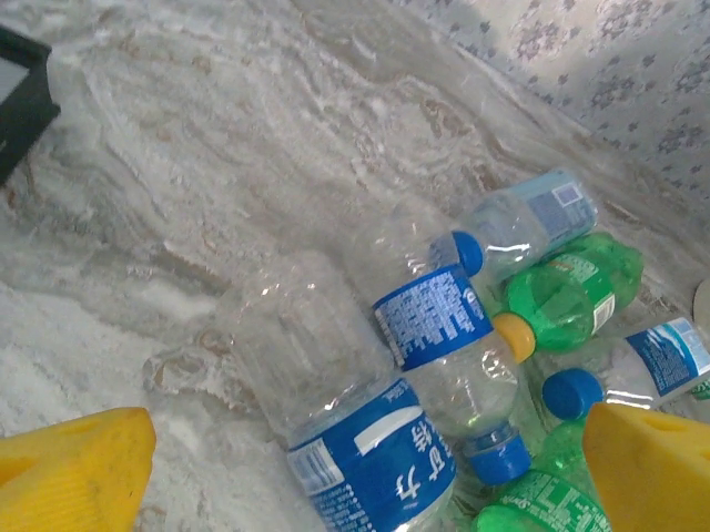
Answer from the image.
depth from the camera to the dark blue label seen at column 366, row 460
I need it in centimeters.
16.7 centimeters
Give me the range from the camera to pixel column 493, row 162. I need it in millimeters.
401 millimeters
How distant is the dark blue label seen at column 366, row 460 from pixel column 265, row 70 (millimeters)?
282 millimeters
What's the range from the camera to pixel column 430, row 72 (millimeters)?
423 millimeters
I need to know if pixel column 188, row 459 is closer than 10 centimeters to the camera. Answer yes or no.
No
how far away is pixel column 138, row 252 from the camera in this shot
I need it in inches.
8.9 inches
